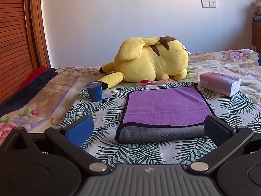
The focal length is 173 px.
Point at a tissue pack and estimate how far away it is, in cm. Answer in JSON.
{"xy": [220, 84], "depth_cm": 62.3}
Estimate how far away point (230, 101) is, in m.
0.569
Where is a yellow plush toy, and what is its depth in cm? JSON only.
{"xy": [150, 62], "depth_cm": 84.9}
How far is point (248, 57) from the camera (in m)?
1.045
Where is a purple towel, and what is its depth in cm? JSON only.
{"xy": [162, 108], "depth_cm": 56.9}
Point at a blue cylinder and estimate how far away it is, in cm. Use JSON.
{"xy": [94, 91], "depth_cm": 63.5}
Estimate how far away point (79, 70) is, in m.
1.064
